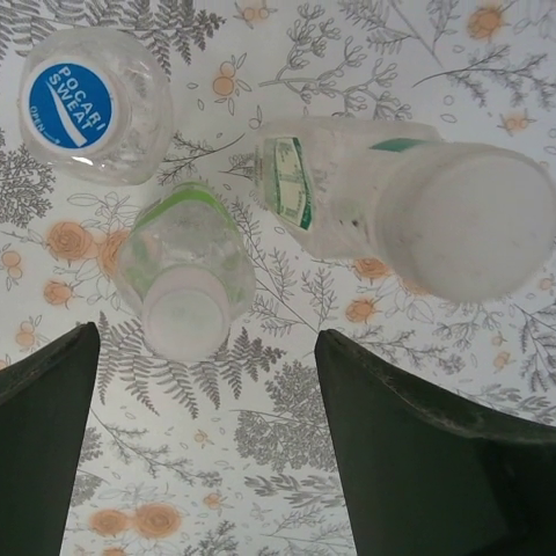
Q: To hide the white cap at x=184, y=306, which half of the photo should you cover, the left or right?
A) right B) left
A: B
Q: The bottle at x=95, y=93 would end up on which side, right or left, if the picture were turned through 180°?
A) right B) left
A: A
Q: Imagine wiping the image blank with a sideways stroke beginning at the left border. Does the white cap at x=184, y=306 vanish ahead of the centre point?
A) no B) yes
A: B
